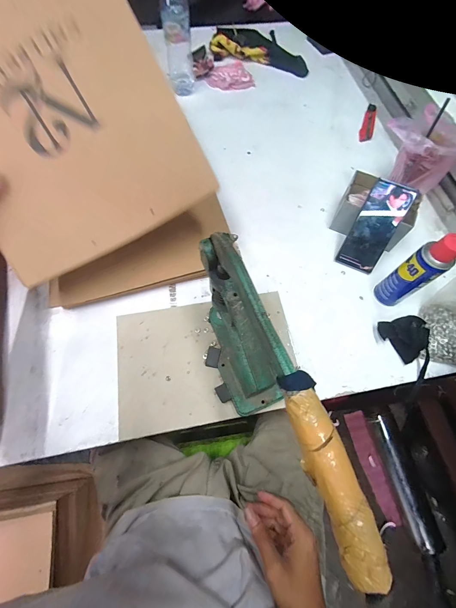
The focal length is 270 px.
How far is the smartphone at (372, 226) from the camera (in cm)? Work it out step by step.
Edge pixels: (400, 184), (355, 269)
True span across the view ≈ 18.4 cm
Span in the image = sqrt((400 - 355)^2 + (269 - 184)^2) = 96 px
Depth = focal length * true span / span in the image = 270 * 18.4 / 96 = 51.8 cm
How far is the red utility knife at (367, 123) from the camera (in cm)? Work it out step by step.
Edge pixels: (374, 104), (362, 142)
True span across the view ≈ 10.6 cm
Span in the image = sqrt((374 - 362)^2 + (142 - 104)^2) = 40 px
Depth = focal length * true span / span in the image = 270 * 10.6 / 40 = 71.5 cm
